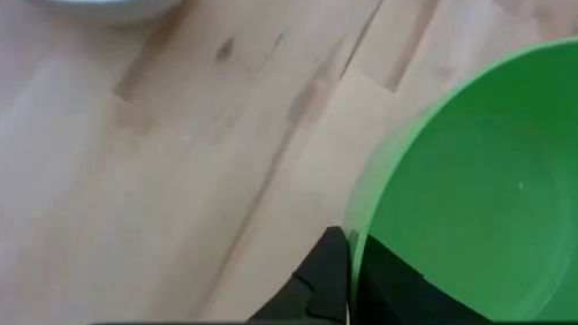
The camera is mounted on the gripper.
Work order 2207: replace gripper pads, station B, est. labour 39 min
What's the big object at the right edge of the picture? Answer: a green bowl or cup
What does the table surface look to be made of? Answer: light wood
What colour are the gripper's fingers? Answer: The gripper's fingers are black.
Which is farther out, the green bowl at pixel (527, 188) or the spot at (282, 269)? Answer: The spot at (282, 269).
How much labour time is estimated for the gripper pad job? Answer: 39 min
